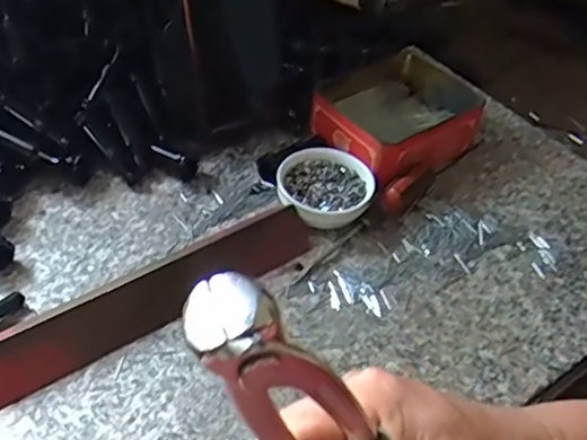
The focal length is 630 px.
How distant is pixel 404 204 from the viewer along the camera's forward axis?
0.48 metres

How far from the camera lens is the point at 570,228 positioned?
1.667 ft

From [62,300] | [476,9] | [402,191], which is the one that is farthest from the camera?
[476,9]

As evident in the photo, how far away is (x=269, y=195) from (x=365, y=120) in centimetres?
14.6

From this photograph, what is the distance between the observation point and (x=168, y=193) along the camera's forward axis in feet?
1.63

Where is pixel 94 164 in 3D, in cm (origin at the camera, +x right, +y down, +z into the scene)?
(-16.1, -4.5, 50.9)

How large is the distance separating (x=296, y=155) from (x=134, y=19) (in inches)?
7.22

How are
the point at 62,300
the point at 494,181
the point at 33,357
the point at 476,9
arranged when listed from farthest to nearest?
the point at 476,9 > the point at 494,181 > the point at 62,300 > the point at 33,357

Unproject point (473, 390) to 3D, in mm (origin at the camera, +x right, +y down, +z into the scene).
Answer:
(112, 107, 396)

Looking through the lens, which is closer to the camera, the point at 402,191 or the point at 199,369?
the point at 199,369

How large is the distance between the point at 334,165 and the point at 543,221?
0.568 ft

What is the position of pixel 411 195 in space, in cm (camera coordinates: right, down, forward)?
(9.1, -1.9, 49.0)

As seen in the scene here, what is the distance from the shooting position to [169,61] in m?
0.55

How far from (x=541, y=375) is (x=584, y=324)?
0.196 feet

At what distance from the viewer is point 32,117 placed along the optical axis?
486 millimetres

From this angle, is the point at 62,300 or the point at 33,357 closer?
the point at 33,357

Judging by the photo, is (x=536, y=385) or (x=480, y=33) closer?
(x=536, y=385)

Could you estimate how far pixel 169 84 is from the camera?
543mm

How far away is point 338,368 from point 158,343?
0.376ft

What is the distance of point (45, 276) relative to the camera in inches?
16.94

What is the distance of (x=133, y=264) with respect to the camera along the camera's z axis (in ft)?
1.46

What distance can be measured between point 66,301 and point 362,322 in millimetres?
197

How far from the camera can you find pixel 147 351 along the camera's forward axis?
0.40 meters
